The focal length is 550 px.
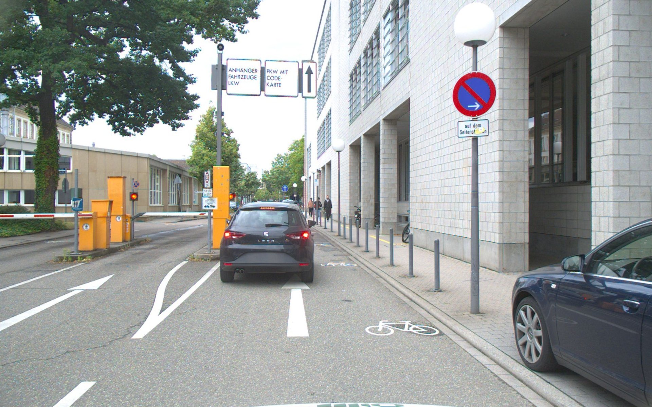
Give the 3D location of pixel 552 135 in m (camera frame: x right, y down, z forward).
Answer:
(6.10, -1.71, 15.12)

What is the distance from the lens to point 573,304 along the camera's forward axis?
428 cm

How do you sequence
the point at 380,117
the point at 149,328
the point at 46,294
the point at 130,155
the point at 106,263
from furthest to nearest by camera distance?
the point at 130,155 > the point at 380,117 > the point at 106,263 > the point at 46,294 > the point at 149,328

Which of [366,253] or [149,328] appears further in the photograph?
[366,253]

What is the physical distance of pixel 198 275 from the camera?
10.9 meters

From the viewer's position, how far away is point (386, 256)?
48.0ft

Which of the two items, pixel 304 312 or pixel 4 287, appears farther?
pixel 4 287

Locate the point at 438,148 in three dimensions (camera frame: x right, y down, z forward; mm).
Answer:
(3002, -1385, 15335)

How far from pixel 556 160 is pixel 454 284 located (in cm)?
729

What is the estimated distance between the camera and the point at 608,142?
752cm

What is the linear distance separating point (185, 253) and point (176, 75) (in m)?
14.2

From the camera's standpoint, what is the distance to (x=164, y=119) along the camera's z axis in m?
29.3

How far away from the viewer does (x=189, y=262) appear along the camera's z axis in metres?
13.1

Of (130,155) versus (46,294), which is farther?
(130,155)

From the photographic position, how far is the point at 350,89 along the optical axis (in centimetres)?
3413

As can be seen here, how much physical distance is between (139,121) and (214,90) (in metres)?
16.1

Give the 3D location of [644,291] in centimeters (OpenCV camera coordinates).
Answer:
(198, 55, 347)

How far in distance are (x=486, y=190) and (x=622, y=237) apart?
796 centimetres

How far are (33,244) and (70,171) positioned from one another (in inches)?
998

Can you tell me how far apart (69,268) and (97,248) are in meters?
3.27

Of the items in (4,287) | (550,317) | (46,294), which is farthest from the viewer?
(4,287)

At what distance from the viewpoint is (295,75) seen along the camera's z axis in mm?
16770

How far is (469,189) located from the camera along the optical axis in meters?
13.0
